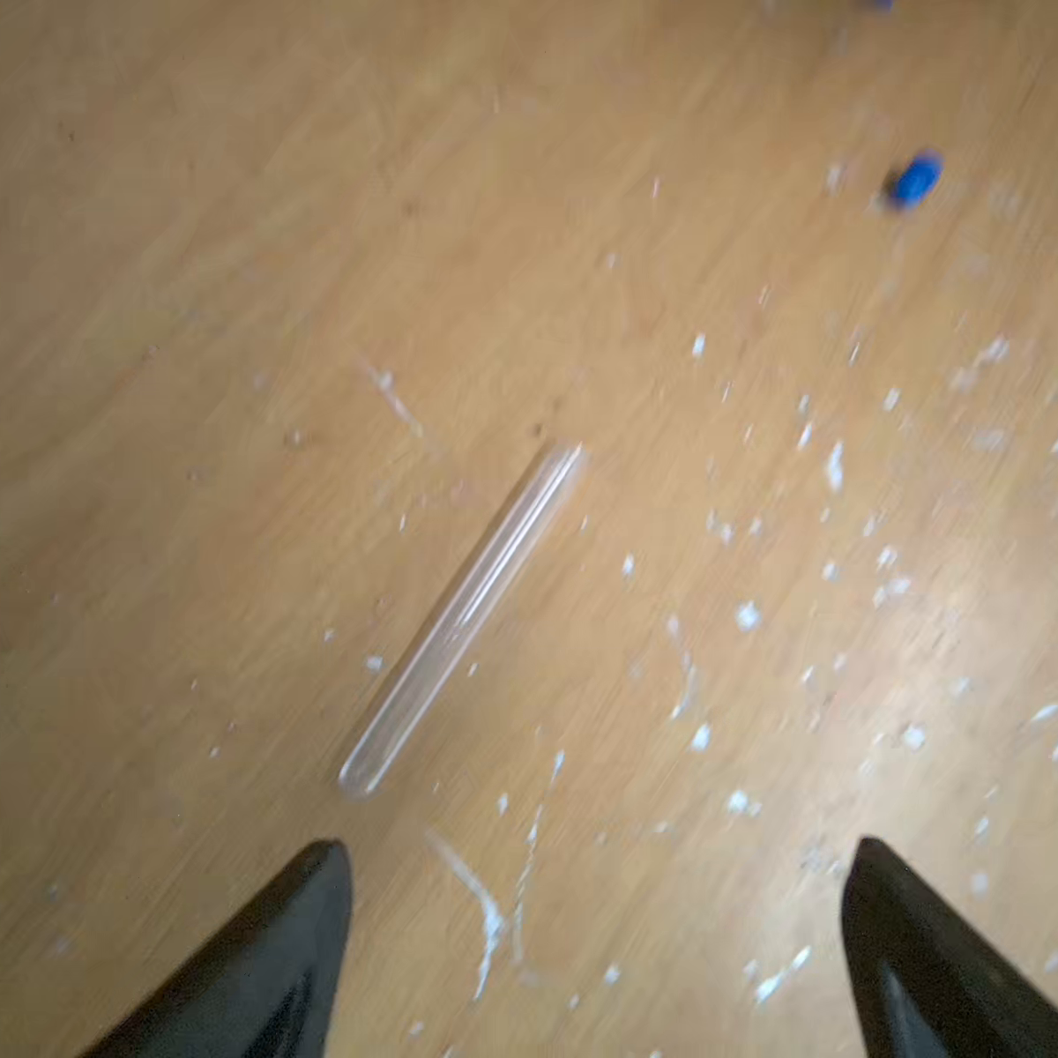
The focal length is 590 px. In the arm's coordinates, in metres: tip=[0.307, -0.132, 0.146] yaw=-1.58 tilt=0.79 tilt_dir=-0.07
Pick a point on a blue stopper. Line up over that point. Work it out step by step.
Blue stopper: at (909, 189)
Going straight down, the gripper lands at: (565, 798)
Offset right in the picture ≈ 0.169 m
Offset up in the picture ≈ 0.262 m
Picture right, in the arm's axes = (cos(yaw), sin(yaw)) = (cos(-1.58), sin(-1.58)) = (-0.009, -1.000)
Picture up, in the arm's axes = (-sin(yaw), cos(yaw)) = (1.000, -0.009)
Move = offset right × picture right + offset up × picture up = 0.169 × (-0.009, -1.000) + 0.262 × (1.000, -0.009) = (0.260, -0.171) m
Goal = tip + move = (0.307, -0.132) + (0.260, -0.171) = (0.567, -0.303) m
Distance to move = √(0.260² + (-0.171)²) = 0.311 m
Lined up before moving (within 0.02 m)? 0.311 ≥ 0.02, so no
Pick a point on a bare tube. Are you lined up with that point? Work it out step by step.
Bare tube: at (473, 597)
Going straight down, the gripper lands at: (565, 798)
Offset right in the picture ≈ -0.037 m
Offset up in the picture ≈ 0.071 m
Picture right, in the arm's axes = (cos(yaw), sin(yaw)) = (cos(-1.58), sin(-1.58)) = (-0.009, -1.000)
Picture up, in the arm's axes = (-sin(yaw), cos(yaw)) = (1.000, -0.009)
Move = offset right × picture right + offset up × picture up = -0.037 × (-0.009, -1.000) + 0.071 × (1.000, -0.009) = (0.071, 0.036) m
Goal = tip + move = (0.307, -0.132) + (0.071, 0.036) = (0.378, -0.096) m
Distance to move = √(0.071² + 0.036²) = 0.080 m
Lined up (within 0.02 m)? 0.080 ≥ 0.02, so no
